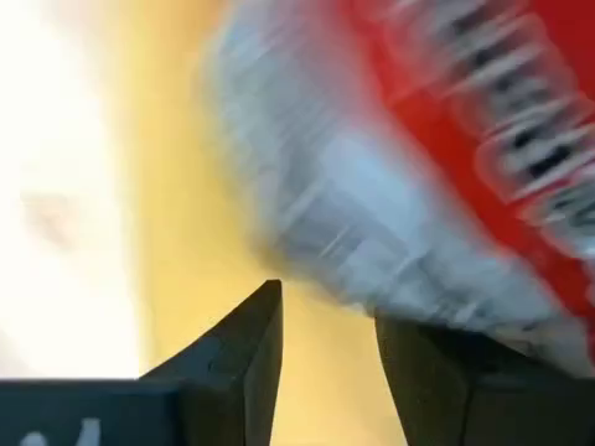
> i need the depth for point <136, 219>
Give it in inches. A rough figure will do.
Roughly 6 in from the viewpoint.
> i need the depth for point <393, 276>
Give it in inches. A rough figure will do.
I'd say 3 in.
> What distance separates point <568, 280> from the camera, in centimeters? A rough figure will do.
Around 6 cm.
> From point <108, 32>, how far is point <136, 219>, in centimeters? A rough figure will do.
Around 6 cm.
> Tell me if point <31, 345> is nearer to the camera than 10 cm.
no
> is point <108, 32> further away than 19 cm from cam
no
